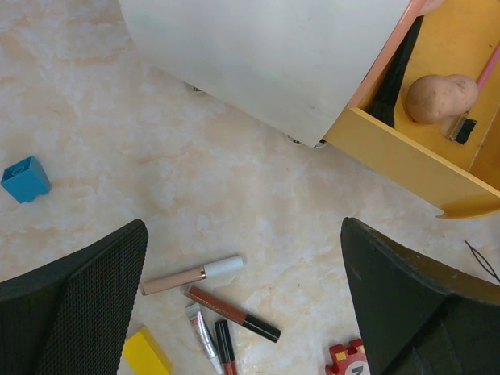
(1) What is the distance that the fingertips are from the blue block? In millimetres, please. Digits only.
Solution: 291
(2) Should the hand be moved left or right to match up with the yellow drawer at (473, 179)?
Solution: right
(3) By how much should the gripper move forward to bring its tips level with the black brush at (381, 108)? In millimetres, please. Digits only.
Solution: 147
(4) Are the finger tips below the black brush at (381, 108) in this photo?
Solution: yes
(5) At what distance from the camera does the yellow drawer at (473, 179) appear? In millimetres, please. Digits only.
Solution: 214
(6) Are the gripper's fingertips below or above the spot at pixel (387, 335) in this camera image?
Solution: above
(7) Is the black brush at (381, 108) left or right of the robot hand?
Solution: right
